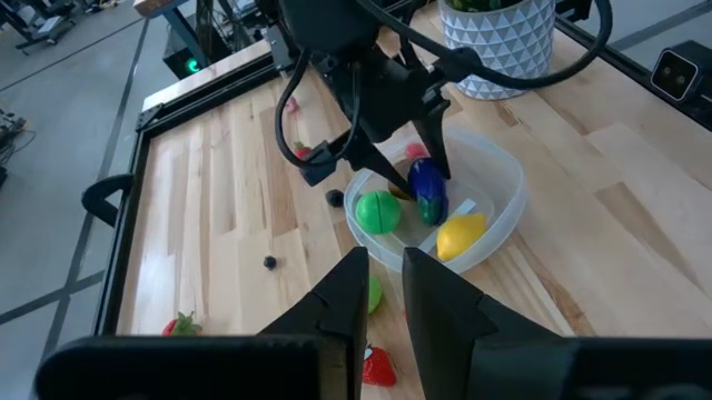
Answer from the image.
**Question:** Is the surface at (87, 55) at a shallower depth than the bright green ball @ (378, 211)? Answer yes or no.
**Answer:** No.

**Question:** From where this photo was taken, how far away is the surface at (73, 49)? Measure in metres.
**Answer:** 4.284

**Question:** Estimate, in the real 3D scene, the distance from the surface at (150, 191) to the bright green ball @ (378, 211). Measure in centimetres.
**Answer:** 45.3

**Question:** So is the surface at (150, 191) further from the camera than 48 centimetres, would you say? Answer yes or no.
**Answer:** Yes.

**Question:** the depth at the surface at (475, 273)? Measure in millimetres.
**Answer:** 355

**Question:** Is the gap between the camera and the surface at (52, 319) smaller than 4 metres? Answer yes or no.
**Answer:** Yes.

